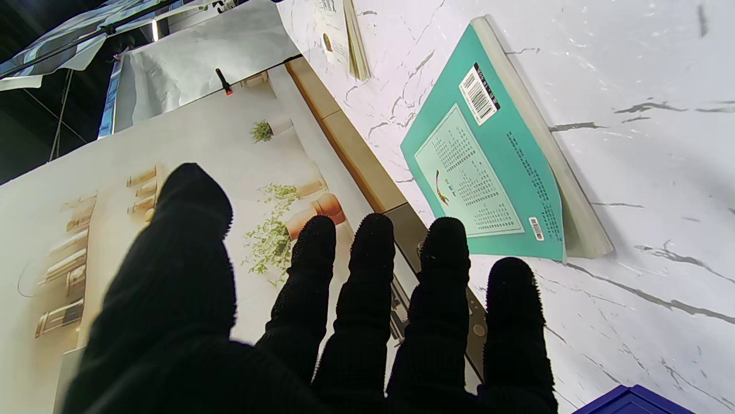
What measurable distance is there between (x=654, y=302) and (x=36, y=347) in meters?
1.020

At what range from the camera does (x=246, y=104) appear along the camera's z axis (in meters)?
1.030

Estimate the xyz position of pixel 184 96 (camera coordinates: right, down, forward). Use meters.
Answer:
(-1.115, -0.792, 2.043)

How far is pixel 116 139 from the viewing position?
1.067 metres

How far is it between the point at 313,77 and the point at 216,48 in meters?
1.713

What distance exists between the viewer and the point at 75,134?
13.045ft

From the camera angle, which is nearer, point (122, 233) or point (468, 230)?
point (468, 230)

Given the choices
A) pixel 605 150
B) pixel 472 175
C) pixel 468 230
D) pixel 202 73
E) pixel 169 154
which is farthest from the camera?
pixel 202 73

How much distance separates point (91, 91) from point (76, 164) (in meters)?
4.406

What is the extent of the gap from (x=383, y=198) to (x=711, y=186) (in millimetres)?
601

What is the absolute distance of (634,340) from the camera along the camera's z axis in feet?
0.565

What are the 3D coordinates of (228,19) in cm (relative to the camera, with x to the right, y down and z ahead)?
(-100.8, -157.6, 248.0)

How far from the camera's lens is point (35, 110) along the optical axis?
3435 millimetres

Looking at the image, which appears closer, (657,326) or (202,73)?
(657,326)

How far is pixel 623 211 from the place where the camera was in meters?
0.143

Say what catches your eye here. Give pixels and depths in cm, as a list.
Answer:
- teal book [483,167]: 22.0 cm

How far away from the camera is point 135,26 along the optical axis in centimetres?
123.8

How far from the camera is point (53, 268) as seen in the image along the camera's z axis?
31.39 inches
